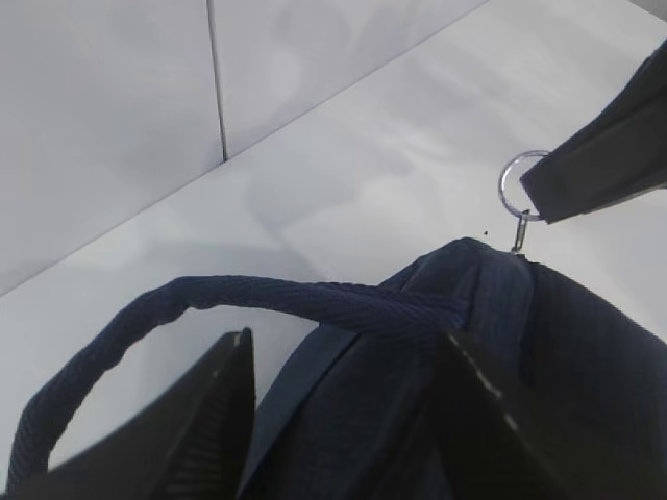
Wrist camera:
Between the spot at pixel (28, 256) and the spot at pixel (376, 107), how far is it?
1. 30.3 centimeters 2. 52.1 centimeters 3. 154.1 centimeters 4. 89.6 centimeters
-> 1.
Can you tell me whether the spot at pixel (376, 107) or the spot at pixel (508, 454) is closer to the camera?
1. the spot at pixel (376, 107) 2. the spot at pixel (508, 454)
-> 2.
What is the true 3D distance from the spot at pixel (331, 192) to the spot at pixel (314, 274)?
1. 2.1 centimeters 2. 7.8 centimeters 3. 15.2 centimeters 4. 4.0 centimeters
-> 2.
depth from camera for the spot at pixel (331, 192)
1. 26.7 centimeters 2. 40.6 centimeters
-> 2.
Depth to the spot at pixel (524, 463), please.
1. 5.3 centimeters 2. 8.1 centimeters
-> 2.
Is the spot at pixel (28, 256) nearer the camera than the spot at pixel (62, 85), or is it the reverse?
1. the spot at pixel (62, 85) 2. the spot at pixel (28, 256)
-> 1.
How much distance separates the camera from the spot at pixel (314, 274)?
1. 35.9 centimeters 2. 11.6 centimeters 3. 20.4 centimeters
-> 1.
